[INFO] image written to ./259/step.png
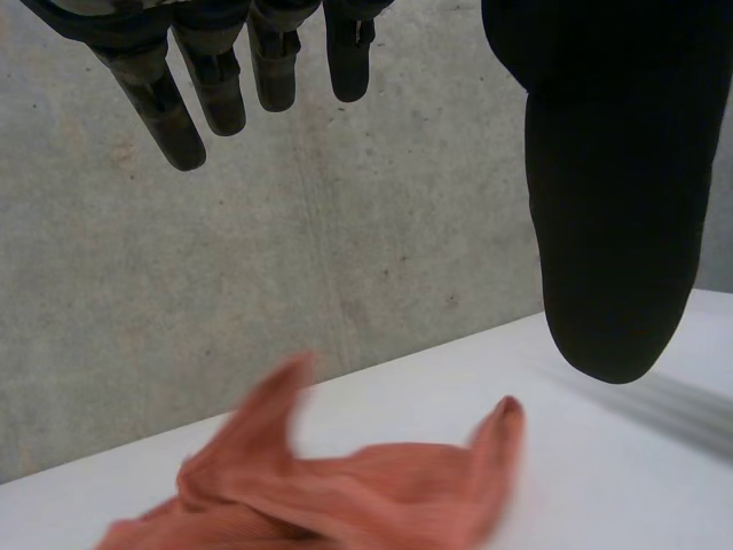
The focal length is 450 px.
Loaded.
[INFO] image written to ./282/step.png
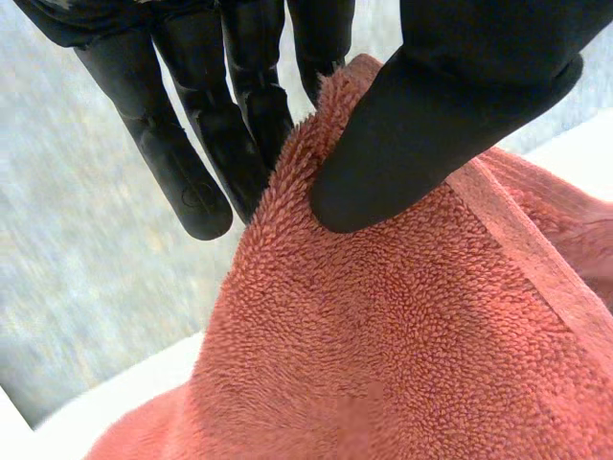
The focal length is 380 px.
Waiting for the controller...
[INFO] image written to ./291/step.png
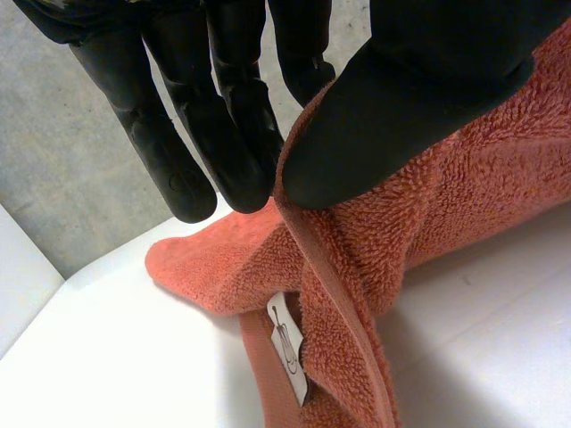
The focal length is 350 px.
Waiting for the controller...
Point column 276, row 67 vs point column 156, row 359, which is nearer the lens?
point column 156, row 359
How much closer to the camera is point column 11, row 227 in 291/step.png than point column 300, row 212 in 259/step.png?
15.7 centimetres
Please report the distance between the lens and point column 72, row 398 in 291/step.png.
24.8 centimetres
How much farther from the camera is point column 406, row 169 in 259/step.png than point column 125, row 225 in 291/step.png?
13.0 centimetres
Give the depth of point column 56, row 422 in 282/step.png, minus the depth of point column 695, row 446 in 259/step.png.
6.3 centimetres
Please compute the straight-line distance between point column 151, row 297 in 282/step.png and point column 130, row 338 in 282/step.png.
6.6 centimetres
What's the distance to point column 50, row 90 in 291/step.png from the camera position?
54.6 centimetres
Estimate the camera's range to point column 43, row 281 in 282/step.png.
49.7 centimetres
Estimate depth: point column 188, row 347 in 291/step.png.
23.6 centimetres
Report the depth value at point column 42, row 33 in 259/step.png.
57.6 centimetres
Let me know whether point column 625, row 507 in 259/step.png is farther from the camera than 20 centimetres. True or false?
true
